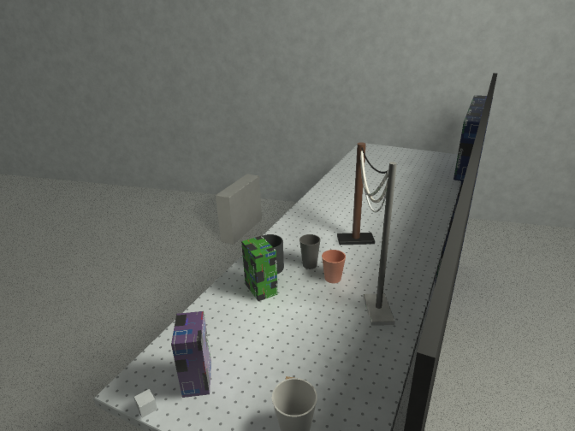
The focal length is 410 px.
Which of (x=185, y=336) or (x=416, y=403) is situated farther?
(x=185, y=336)

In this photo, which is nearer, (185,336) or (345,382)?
(185,336)

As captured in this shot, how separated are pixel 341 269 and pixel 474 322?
1.387m

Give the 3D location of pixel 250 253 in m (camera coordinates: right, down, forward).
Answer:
(-0.104, 0.108, 1.168)

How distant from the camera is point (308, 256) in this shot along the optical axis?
132.1 centimetres

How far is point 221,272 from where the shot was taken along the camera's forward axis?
8.996 ft

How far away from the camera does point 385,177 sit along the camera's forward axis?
40.23 inches

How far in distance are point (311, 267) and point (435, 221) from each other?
58.1cm

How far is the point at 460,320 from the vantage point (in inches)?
89.87

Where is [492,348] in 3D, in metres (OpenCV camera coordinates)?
(1.042, 0.679, 2.095)

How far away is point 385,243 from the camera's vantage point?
104.9 cm

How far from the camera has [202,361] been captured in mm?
882

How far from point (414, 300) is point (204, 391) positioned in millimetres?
633

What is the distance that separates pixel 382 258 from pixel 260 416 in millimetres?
476

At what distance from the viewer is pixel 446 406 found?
5.931 ft

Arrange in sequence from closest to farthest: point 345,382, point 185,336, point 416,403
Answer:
point 416,403
point 185,336
point 345,382

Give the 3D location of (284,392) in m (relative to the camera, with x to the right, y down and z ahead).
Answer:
(-0.006, 0.365, 0.855)

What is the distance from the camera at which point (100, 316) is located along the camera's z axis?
2.386 metres

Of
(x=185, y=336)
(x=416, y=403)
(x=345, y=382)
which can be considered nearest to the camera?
(x=416, y=403)

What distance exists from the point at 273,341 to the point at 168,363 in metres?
0.263

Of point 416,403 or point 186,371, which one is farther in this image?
point 186,371

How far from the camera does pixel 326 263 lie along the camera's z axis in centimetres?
124.5

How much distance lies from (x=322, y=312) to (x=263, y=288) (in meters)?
0.180
